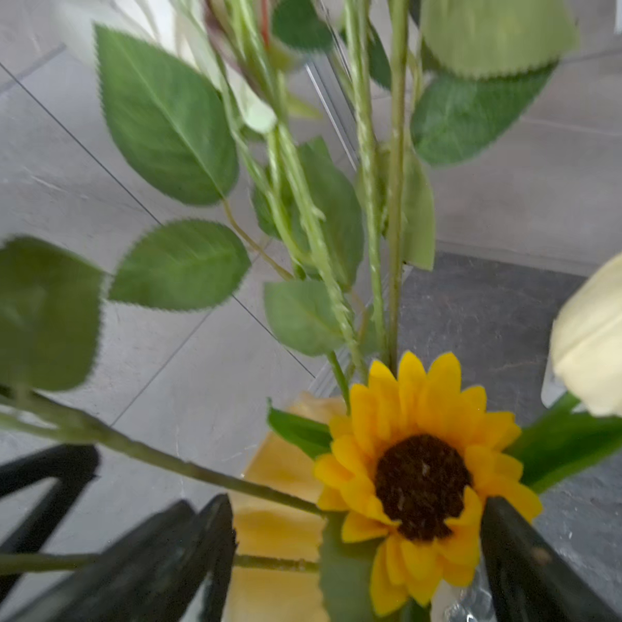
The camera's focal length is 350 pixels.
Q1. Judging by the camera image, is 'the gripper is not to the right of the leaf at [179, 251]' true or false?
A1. false

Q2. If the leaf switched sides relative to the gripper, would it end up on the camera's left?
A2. no

